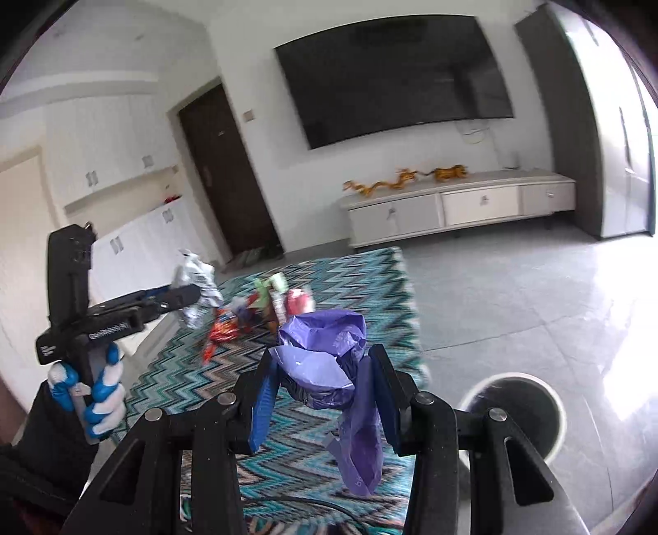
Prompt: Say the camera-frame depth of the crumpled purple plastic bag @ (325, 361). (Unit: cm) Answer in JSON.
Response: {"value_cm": 11.0}

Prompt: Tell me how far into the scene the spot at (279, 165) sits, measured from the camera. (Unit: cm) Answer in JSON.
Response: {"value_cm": 172.1}

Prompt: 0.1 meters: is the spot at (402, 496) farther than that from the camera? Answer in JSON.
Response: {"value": true}

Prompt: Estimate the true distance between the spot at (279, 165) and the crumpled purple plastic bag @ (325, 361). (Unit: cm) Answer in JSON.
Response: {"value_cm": 189.6}

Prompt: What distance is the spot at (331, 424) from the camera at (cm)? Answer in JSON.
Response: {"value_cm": 26.2}

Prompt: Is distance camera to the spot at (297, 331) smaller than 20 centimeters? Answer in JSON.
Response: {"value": true}

